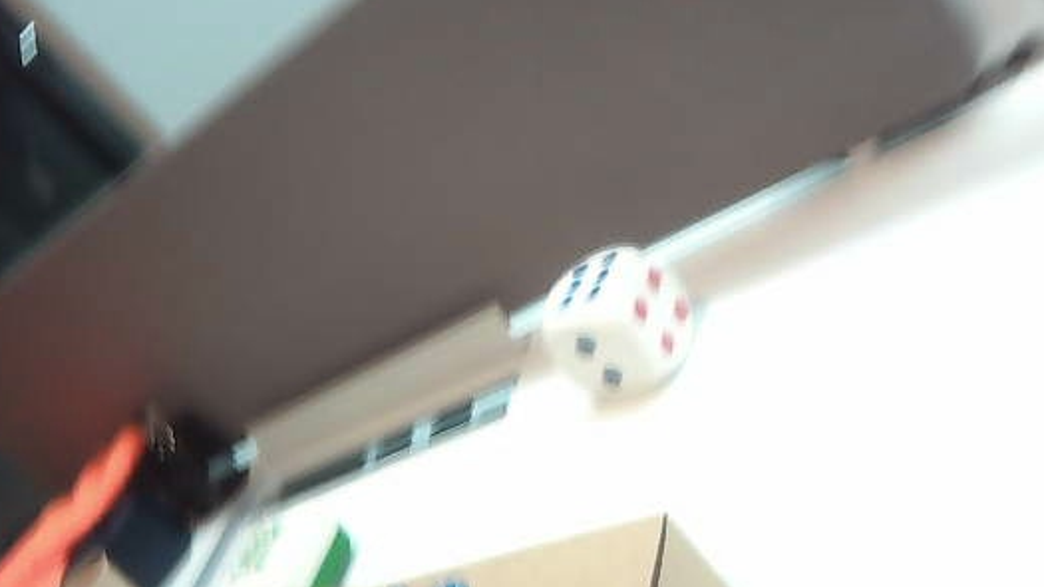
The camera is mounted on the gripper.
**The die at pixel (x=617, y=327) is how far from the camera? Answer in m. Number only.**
0.621

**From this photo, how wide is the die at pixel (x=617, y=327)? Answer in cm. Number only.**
10.5

